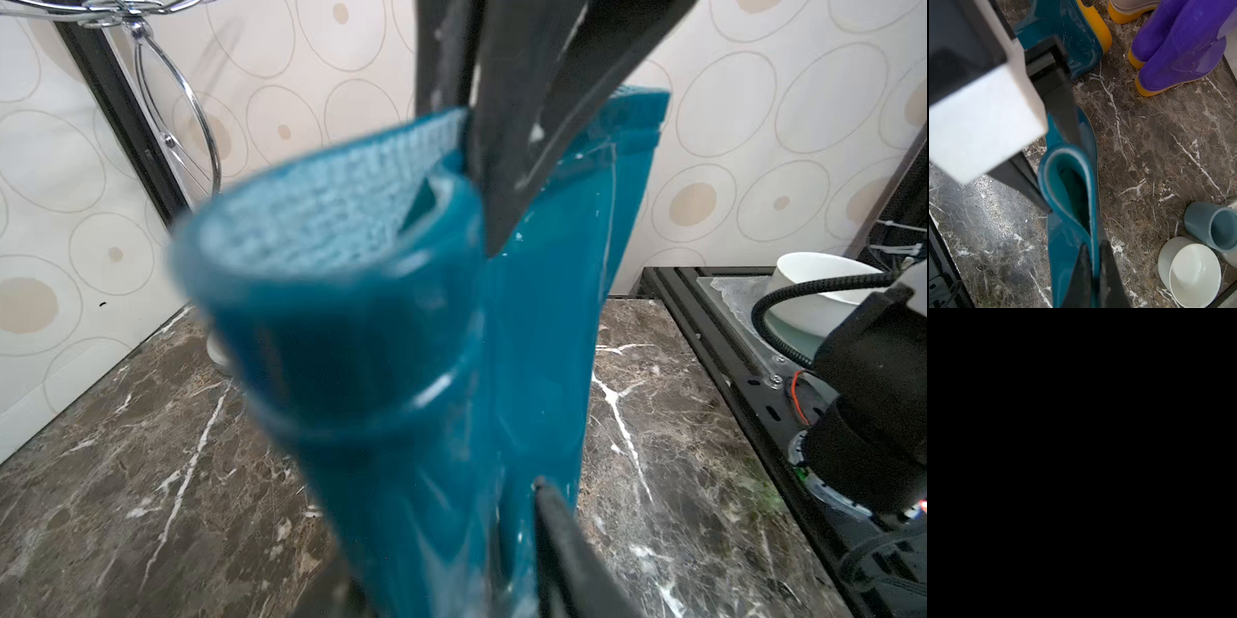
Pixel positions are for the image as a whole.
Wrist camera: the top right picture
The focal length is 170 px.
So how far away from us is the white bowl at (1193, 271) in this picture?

13.7 inches

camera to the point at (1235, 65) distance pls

16.8 inches

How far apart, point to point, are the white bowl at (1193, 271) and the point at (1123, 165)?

10.0 inches

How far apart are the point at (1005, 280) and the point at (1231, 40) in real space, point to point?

28.2 inches

